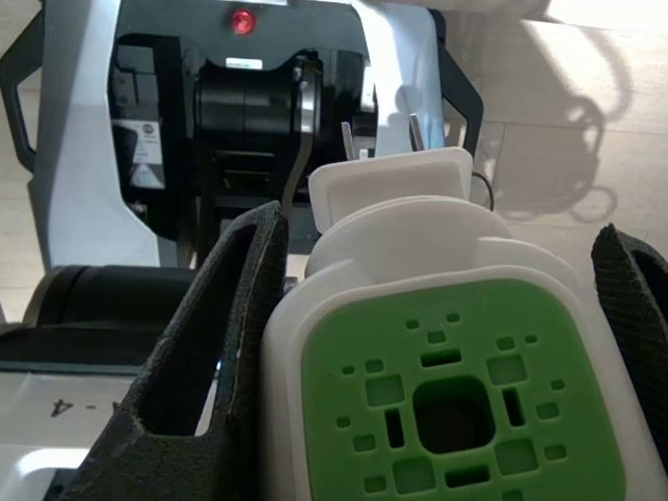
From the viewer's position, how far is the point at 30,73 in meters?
0.856

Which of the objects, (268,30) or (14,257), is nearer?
(268,30)

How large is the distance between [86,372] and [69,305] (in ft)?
0.296

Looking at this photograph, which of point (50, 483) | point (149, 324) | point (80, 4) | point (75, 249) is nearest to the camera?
point (50, 483)

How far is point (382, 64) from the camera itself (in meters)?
0.818

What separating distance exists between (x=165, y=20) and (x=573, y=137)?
2.223 feet

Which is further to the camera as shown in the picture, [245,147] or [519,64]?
[519,64]

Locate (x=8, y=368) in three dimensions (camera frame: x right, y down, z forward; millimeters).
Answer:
(-170, 62, 364)

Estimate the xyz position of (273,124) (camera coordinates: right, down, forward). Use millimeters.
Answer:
(-76, -162, 873)

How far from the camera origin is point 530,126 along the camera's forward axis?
110.2 cm

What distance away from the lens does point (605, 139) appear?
3.633 feet

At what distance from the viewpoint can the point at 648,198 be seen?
1.167 m

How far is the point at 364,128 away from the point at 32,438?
25.42 inches

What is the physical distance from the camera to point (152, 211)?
94.4 centimetres

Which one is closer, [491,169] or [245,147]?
[245,147]

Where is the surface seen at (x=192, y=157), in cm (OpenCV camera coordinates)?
(-19.1, -12.7, 93.4)

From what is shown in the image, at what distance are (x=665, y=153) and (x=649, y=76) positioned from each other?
152mm

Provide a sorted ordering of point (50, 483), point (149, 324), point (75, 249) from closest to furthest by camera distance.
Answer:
point (50, 483) < point (149, 324) < point (75, 249)

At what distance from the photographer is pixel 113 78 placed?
829 millimetres

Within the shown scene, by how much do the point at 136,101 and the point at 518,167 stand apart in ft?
2.094

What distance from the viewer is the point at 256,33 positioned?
32.66 inches

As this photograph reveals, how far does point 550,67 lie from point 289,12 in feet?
1.498

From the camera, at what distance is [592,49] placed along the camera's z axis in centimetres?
101.8
